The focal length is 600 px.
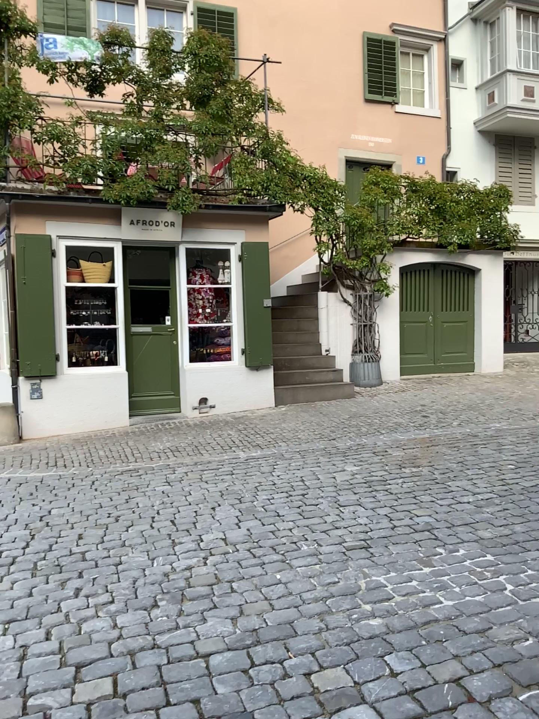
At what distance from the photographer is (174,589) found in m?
3.00

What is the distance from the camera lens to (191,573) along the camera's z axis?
319 cm

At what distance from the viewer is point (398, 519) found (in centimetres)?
388

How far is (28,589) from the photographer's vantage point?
308 cm

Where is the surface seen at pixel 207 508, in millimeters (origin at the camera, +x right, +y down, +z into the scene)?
(-449, 1077, 4254)

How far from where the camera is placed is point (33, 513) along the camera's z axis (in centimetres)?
425

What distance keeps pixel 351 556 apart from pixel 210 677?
124 centimetres

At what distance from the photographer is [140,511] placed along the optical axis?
4242mm

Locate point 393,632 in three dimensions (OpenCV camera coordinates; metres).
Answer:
(0.52, 1.17, 2.54)

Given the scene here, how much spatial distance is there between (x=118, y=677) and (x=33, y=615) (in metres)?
0.72

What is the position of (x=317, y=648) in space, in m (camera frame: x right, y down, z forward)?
(0.19, 1.19, 2.44)

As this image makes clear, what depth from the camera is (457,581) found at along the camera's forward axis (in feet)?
9.76

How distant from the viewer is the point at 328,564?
323 cm

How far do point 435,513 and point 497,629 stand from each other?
145cm

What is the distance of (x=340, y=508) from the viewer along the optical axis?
414cm
